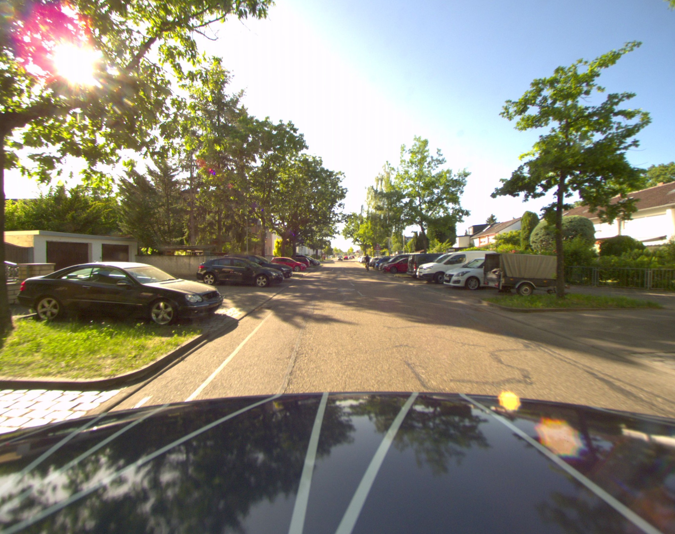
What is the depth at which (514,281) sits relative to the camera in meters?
10.2

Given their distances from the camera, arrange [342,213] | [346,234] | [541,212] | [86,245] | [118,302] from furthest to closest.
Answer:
[346,234] > [342,213] > [86,245] > [541,212] > [118,302]

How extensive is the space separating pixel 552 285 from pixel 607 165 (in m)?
5.13

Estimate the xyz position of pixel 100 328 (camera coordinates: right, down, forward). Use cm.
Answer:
(-552, 144, 599)

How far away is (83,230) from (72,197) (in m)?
3.07

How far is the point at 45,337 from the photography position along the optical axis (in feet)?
15.5

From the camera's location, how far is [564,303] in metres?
8.23

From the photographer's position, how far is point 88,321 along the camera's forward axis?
588 centimetres

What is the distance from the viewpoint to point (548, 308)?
802 cm

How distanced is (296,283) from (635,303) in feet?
47.2

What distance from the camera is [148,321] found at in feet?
19.0

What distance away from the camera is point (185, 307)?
578cm

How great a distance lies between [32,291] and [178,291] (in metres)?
3.15

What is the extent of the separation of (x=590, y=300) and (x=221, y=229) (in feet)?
78.9

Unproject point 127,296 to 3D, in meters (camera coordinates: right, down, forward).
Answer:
(-4.74, 0.67, 5.80)

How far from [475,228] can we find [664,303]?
58.7 metres

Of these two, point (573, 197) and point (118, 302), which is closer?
point (118, 302)

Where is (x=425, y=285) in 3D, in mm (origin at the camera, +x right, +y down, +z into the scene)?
(4810, 1018, 14740)

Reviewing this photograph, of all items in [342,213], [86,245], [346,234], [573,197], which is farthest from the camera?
[346,234]

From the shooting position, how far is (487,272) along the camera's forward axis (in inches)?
450

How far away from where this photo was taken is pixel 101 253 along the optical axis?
15.4 metres

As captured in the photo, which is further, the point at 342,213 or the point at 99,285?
the point at 342,213
